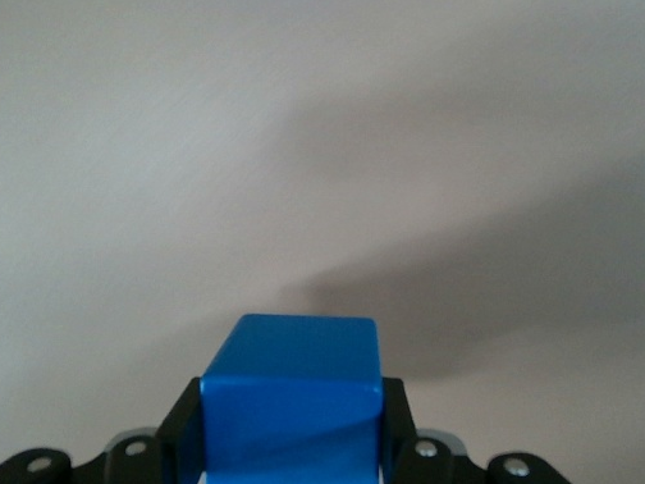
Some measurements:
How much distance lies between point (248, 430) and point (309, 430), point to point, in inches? 0.6 inches
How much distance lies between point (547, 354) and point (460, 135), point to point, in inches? 4.2 inches
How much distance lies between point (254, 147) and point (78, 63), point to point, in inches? 3.2 inches
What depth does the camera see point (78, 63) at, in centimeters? 20.7 centimeters
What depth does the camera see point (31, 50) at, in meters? 0.208 meters
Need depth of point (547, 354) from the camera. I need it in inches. 8.7 inches
